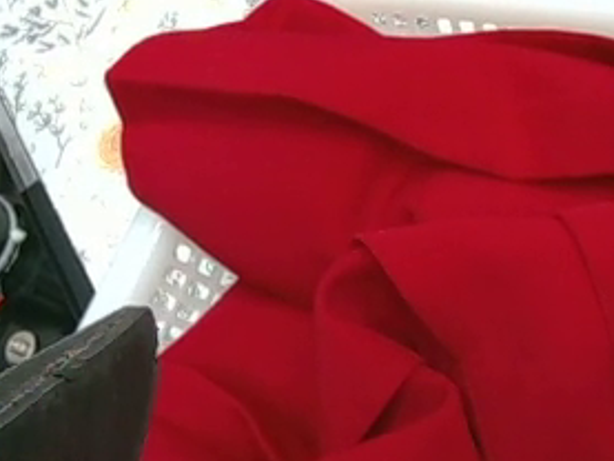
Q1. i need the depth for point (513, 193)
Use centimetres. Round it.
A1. about 28 cm

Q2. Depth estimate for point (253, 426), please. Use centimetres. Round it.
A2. about 28 cm

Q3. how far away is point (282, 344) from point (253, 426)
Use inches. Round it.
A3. about 2 in

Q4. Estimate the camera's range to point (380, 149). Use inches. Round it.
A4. about 12 in

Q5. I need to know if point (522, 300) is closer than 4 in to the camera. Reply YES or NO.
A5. NO

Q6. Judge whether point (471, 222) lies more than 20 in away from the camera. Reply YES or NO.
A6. NO

